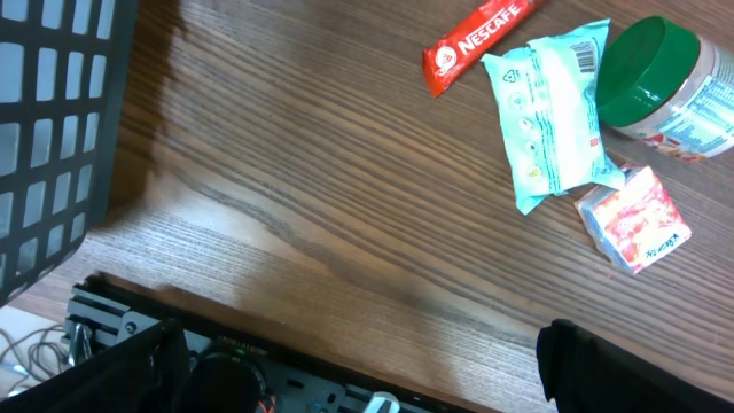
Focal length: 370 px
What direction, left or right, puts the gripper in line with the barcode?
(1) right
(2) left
1
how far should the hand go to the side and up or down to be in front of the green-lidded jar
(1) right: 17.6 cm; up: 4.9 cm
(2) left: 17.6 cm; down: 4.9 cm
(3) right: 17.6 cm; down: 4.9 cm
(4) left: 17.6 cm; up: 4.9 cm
1
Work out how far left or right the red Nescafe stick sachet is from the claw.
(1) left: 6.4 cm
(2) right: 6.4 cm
2
